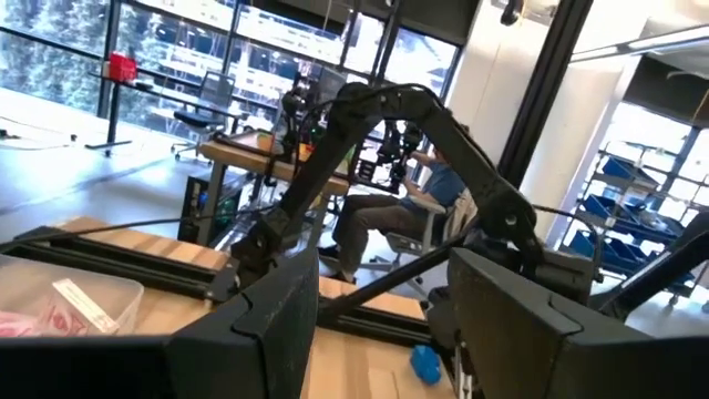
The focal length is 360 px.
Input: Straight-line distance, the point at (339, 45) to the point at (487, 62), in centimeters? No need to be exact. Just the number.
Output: 179
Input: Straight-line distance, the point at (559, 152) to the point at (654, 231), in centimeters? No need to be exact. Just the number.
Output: 153
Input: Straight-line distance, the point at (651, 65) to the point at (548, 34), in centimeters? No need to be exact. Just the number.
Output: 496
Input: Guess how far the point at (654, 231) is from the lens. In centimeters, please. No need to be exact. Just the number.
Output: 408
